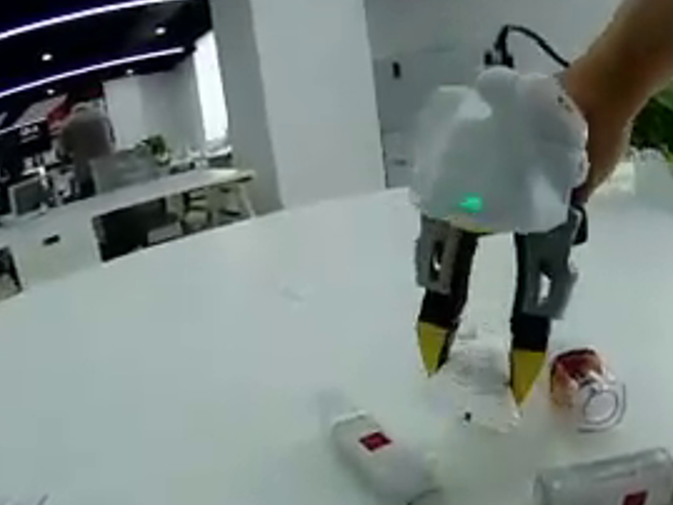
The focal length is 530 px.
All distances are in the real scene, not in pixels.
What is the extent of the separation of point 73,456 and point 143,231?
3096mm

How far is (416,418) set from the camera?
357 millimetres

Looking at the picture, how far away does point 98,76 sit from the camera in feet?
18.679

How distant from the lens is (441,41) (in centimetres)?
319.7

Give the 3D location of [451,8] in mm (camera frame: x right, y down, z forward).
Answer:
(705, -1595, 3066)

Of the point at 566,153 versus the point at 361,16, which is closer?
the point at 566,153

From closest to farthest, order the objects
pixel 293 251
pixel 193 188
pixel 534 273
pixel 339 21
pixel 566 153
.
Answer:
1. pixel 566 153
2. pixel 534 273
3. pixel 293 251
4. pixel 193 188
5. pixel 339 21

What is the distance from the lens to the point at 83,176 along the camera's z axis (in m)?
3.315

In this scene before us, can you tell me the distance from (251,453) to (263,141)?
258.9 centimetres

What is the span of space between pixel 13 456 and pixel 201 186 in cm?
219.3

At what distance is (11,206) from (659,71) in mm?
4019

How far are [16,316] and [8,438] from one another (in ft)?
1.575

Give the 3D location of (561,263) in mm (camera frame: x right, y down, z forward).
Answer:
(123, 1, 273)

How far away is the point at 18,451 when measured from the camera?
0.377 metres

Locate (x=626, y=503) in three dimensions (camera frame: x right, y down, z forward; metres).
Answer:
(0.157, 0.124, 0.227)

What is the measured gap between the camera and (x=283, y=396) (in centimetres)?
41.1

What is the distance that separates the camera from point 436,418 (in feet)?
1.161

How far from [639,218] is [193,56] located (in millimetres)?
5868

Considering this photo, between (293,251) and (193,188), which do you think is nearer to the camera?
(293,251)

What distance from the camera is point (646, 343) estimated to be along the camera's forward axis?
1.390 ft

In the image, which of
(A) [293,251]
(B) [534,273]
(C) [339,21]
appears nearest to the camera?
(B) [534,273]

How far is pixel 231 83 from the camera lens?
2.935 metres

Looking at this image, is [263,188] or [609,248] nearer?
[609,248]
